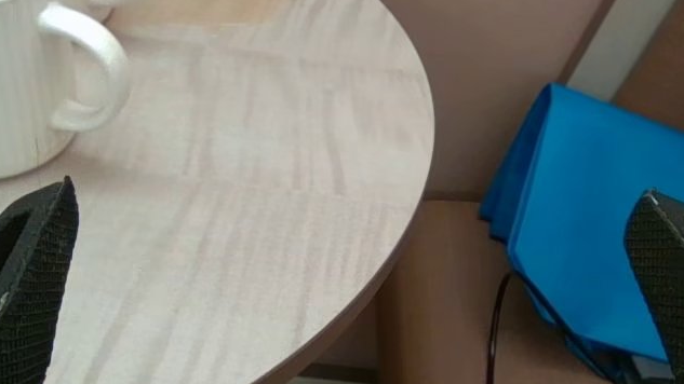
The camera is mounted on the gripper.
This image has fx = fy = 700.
Along the camera's viewing axis, the spot at pixel [47, 94] is thirty centimetres out.
From the lens, the spot at pixel [52, 62] is about thirty centimetres away.
From where the picture was taken, the spot at pixel [324, 68] is about forty-two centimetres away.
Of the spot at pixel [358, 195] and the spot at pixel [500, 81], the more distant from the viewpoint is the spot at pixel [500, 81].
The spot at pixel [267, 310] sits twenty-eight centimetres from the camera.
The spot at pixel [606, 54] lies at roughly seventy-four centimetres from the camera.
